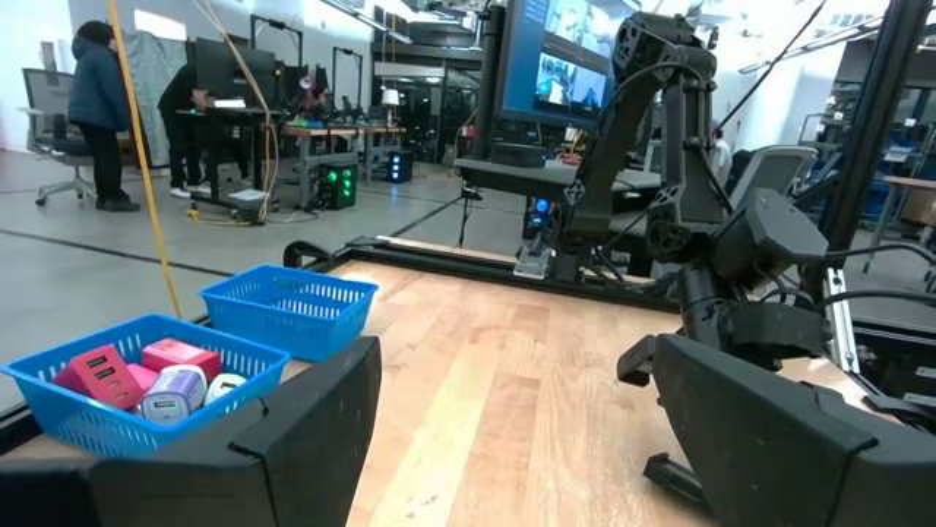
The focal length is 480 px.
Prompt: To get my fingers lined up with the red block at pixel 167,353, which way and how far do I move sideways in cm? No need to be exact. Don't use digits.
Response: twenty-five centimetres left

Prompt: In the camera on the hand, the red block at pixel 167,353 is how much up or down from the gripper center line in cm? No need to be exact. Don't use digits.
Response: thirteen centimetres down

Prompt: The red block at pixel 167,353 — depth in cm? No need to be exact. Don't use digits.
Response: thirty-seven centimetres

